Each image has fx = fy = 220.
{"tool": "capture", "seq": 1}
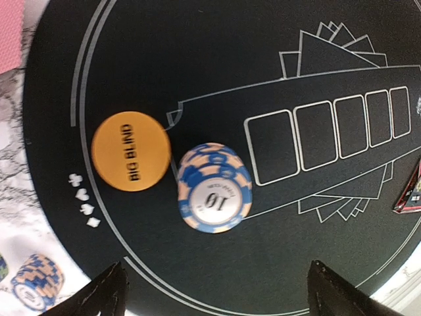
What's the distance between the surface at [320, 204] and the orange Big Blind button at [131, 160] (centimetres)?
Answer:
14.1
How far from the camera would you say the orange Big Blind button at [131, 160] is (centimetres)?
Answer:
12.8
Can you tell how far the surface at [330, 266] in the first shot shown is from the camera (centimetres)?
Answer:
18.0
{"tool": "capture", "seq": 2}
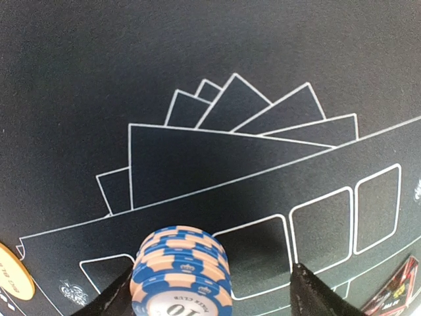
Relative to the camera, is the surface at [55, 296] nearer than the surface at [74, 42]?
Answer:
No.
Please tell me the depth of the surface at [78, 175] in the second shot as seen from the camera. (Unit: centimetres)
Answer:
8.0
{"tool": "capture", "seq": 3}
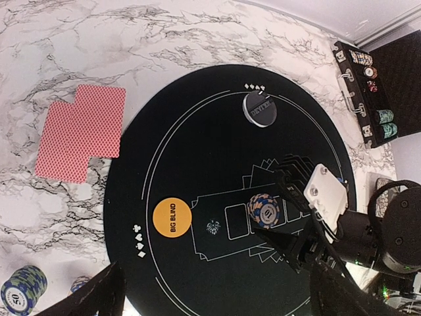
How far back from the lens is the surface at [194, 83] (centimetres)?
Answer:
30.6
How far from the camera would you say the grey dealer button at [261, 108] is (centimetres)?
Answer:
33.8
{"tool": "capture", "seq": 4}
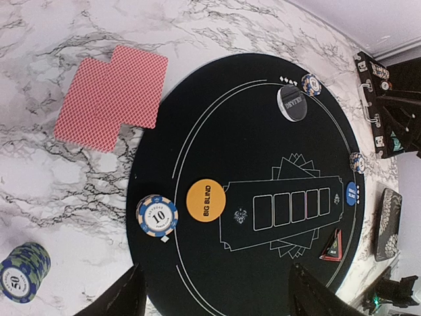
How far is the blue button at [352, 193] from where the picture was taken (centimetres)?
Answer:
39.4
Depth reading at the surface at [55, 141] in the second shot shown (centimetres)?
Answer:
7.6
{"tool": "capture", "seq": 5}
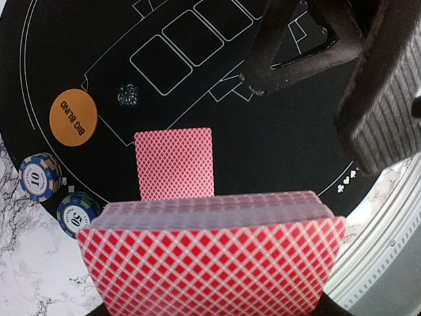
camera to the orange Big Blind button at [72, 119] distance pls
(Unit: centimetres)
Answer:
15.9
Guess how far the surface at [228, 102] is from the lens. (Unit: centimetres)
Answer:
17.8
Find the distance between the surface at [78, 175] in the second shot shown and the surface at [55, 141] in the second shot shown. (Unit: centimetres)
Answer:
1.8
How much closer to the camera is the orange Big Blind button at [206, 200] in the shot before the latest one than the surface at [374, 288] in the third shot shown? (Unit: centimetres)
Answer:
18.6
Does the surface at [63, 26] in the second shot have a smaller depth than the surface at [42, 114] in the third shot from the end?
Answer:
Yes.
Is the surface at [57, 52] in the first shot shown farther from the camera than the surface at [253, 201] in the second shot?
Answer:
Yes.
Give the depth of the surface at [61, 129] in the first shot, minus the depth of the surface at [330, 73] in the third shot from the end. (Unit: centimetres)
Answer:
-34.6
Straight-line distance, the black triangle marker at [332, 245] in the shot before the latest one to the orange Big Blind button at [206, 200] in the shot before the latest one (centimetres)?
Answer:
26.9
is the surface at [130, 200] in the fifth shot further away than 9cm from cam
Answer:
Yes.
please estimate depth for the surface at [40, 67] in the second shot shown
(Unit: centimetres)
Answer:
6.7
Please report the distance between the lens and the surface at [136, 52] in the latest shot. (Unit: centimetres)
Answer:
16.0
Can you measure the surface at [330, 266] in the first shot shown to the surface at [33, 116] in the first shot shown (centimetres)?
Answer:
27.8
